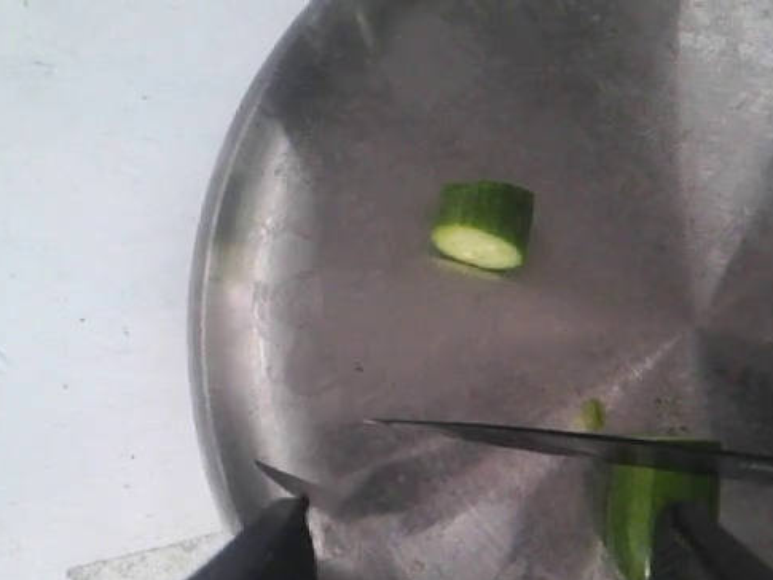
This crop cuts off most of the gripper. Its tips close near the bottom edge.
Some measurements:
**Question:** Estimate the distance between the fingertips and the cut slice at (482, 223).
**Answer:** about 75 mm

